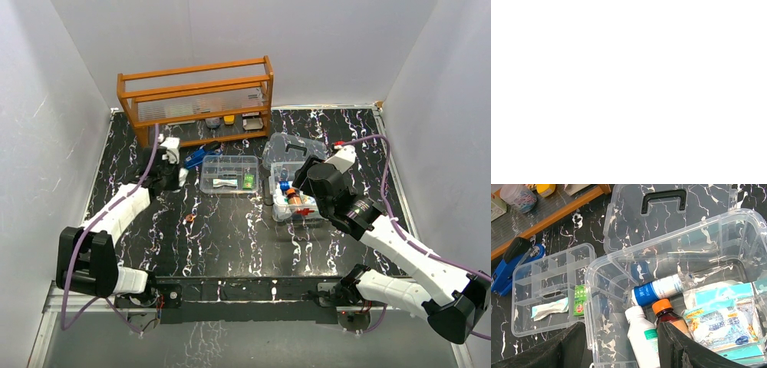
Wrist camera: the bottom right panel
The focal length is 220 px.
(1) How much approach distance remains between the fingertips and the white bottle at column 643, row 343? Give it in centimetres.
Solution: Looks like 7.5 centimetres.
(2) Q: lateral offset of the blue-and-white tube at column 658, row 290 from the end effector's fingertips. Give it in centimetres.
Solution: 5.0 centimetres right.
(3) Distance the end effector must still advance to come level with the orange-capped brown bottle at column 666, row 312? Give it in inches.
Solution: About 4.5 inches.
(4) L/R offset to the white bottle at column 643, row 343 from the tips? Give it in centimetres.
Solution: That's 2.5 centimetres right.
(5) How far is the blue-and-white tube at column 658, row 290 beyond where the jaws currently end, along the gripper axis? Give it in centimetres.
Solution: 14.9 centimetres along the approach axis.
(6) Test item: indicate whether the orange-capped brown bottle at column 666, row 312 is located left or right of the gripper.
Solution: Going by the photo, right.
